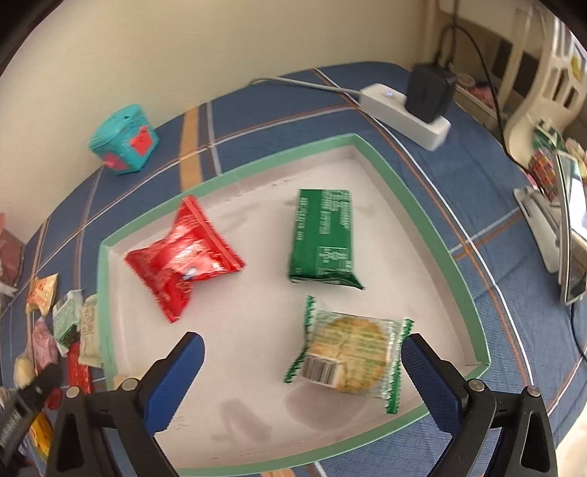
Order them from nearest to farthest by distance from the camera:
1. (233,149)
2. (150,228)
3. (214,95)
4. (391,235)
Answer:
(391,235) < (150,228) < (233,149) < (214,95)

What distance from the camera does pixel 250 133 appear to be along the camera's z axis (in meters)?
0.270

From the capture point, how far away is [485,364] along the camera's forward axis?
0.104 m

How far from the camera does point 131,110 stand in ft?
0.785

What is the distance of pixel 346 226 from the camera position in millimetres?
165

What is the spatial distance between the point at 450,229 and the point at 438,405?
170 millimetres

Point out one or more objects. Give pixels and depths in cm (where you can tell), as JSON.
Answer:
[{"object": "phone stand", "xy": [540, 228]}, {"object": "black charger", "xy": [412, 108], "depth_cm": 21.5}, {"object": "red packet", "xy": [180, 258], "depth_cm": 15.4}, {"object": "clear-wrapped biscuit", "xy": [350, 359]}, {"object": "green packet", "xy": [323, 239], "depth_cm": 16.2}]

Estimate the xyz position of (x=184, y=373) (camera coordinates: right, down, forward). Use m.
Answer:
(-0.044, 0.052, 0.076)

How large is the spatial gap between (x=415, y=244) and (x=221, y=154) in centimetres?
22.5

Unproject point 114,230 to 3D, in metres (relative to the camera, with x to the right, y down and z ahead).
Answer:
(-0.225, -0.018, 0.237)

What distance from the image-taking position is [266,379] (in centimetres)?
14.6

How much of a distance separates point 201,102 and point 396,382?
0.464 m

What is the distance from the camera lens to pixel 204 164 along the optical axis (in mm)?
252

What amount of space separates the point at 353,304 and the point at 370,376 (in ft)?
0.183

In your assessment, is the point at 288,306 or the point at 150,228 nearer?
the point at 288,306

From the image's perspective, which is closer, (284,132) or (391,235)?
(391,235)

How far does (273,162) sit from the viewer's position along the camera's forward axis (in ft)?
0.696

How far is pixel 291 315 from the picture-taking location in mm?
167
